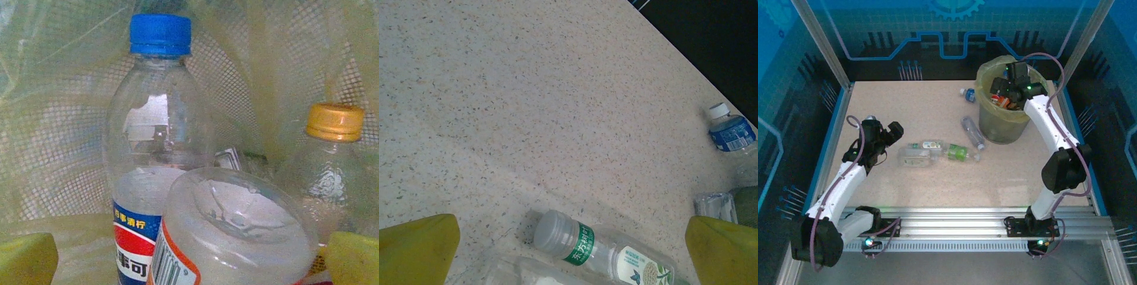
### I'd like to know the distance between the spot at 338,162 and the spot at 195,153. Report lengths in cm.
8.8 centimeters

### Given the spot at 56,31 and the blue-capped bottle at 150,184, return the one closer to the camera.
The spot at 56,31

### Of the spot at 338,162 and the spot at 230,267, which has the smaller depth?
The spot at 230,267

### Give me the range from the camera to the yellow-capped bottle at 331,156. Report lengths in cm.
16.4 centimeters

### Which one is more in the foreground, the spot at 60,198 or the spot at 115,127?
The spot at 115,127

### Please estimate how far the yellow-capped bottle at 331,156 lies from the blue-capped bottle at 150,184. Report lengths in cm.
10.9 centimeters

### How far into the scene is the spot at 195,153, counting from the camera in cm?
14.7 centimeters

